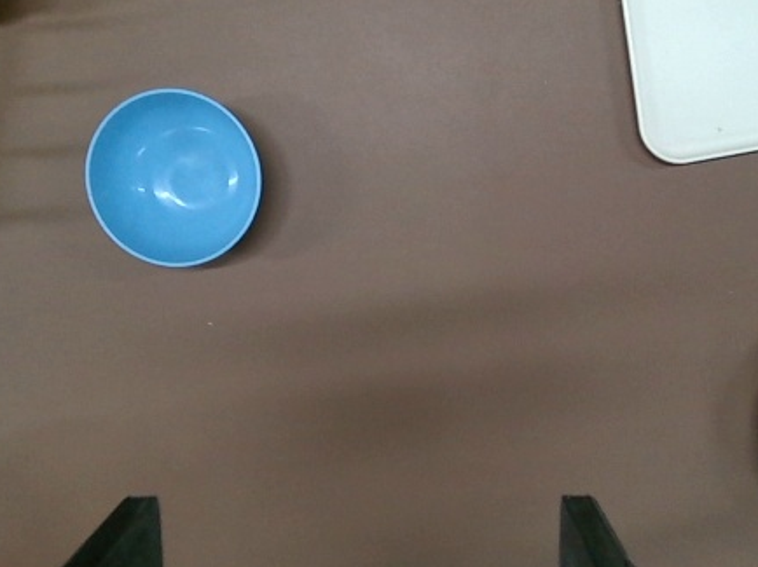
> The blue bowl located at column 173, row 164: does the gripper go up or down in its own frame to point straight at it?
up
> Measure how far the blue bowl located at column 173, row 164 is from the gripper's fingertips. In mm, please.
446
